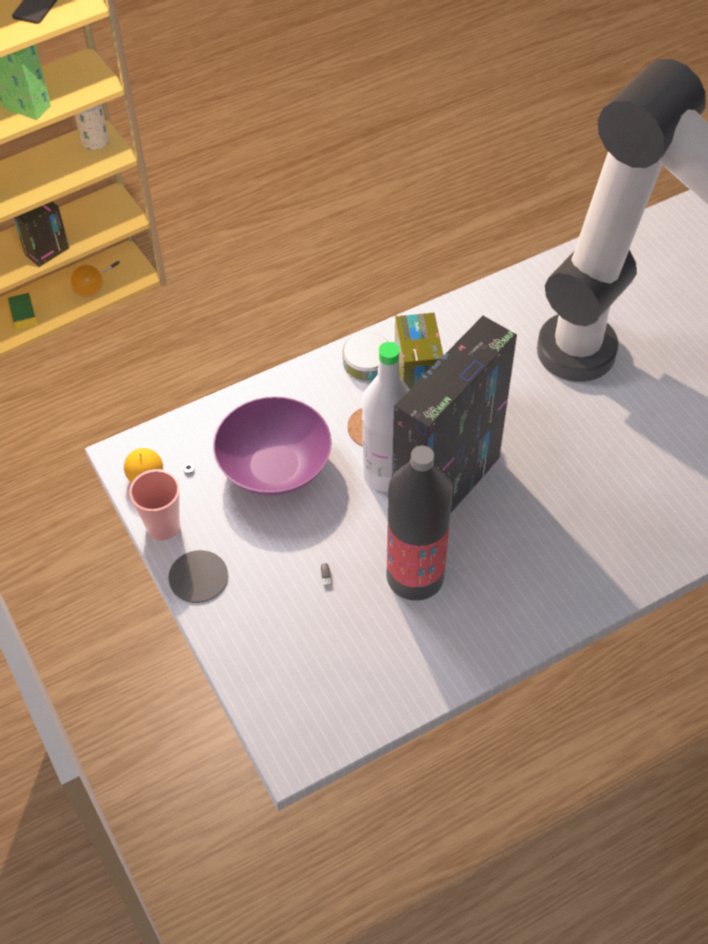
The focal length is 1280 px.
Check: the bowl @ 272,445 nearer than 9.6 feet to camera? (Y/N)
Y.

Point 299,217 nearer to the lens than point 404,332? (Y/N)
N.

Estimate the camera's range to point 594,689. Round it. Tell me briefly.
In camera coordinates, point 594,689 has a depth of 9 feet.

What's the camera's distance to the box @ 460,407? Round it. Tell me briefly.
In camera coordinates, the box @ 460,407 has a depth of 6 feet.

